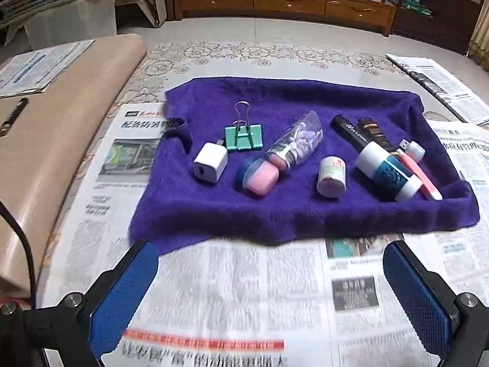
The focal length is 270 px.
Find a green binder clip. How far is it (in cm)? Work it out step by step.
Location: (242, 136)
Opposite edges: (226, 126), (260, 124)
Size in the image = √((260 - 226)² + (126 - 124)²) = 34 px
Actual size ≈ 3.8 cm
Distance from the camera = focal length × actual size / size in the image = 270 × 3.8 / 34 = 30.2 cm
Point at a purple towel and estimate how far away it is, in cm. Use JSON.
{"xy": [178, 209], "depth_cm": 21.4}
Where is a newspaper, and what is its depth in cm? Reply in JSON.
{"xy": [456, 97], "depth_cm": 48.7}
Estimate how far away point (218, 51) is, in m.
0.496
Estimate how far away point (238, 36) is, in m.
1.598
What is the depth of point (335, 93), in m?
0.370
